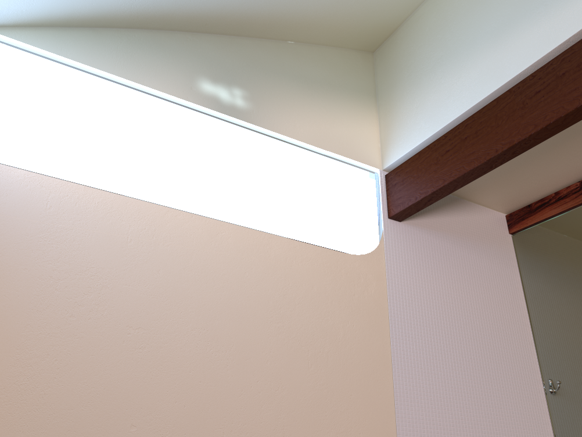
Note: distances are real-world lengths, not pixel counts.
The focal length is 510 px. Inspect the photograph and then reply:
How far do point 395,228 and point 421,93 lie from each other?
764 mm

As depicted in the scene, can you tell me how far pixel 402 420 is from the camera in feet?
7.48

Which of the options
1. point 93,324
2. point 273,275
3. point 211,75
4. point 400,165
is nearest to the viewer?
point 93,324

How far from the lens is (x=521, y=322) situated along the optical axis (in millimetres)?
2986

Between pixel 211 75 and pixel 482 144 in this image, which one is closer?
pixel 482 144

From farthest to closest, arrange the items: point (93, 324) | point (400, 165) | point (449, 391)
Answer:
point (400, 165) > point (449, 391) > point (93, 324)

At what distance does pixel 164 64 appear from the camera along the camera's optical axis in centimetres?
255

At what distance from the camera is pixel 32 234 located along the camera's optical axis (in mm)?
1838

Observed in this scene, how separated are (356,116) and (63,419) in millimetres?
2246

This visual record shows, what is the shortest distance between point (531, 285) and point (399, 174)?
1.10 metres

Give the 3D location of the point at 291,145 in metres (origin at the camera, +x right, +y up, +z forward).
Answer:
(0.00, 0.39, 2.75)

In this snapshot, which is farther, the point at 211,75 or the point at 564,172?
the point at 564,172

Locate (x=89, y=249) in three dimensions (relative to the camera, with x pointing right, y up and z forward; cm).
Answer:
(-75, -11, 192)

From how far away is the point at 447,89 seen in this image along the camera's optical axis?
269cm

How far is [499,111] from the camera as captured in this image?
2.33 meters

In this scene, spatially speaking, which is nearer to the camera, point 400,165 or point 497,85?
point 497,85

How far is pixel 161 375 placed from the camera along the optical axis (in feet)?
6.04

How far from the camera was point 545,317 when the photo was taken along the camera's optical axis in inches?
116

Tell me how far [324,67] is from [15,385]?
2.40 meters

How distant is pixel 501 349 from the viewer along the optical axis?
9.18 ft

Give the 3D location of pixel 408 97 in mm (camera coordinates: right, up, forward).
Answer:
(677, 696, 2991)

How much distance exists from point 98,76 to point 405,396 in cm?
201

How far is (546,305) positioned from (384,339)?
3.82ft
